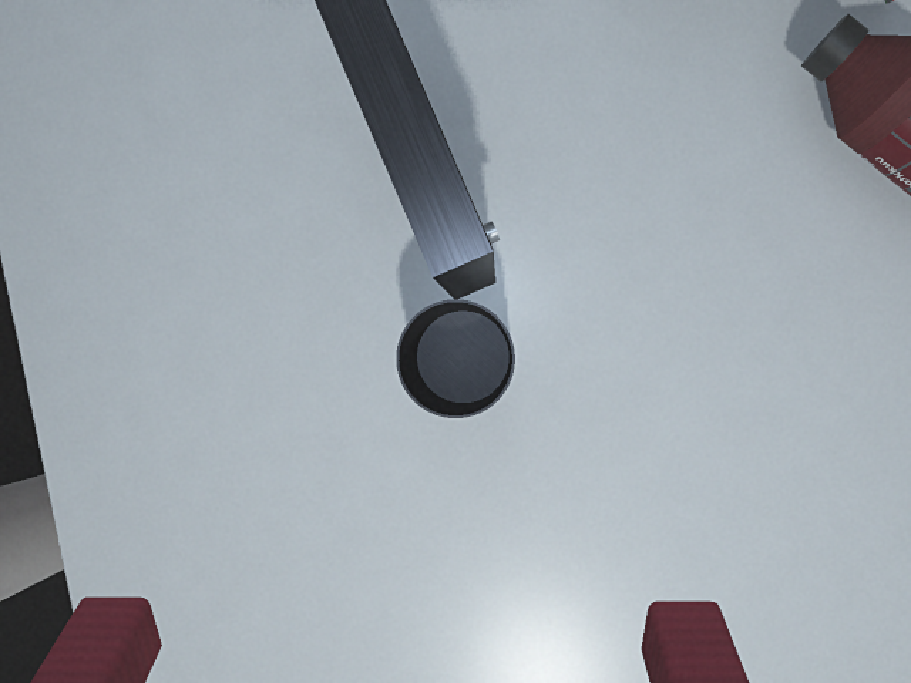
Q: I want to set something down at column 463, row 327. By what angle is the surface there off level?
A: 0°
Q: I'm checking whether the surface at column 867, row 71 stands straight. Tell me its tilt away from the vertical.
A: 47°
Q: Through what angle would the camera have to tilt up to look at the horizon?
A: 86°
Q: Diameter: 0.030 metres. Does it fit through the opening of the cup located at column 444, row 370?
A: yes
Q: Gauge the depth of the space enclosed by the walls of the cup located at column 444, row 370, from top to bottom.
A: 0.065 metres
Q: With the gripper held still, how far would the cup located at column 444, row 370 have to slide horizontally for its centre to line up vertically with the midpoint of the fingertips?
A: 0.035 metres
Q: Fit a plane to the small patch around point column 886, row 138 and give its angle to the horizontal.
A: 63°
